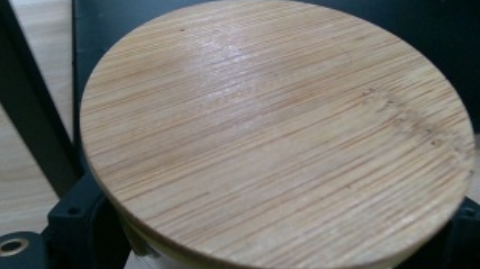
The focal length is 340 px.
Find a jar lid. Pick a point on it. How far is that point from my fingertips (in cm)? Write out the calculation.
Where the fingertips would meet: pixel (249, 174), depth ≈ 11.4 cm
Jar lid: pixel (277, 125), depth ≈ 6.2 cm
Forward = object depth - fingertip depth = 6.2 - 11.4 = -5.2 cm
Right of the fingertips ≈ 0.1 cm
Down from the fingertips ≈ -1.2 cm
Total distance = √(forward² + right² + down²) = √((-5.2)² + 0.1² + (-1.2)²) = 5.3 cm
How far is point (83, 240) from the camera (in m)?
0.065
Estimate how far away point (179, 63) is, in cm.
7.2
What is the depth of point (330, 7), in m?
0.256
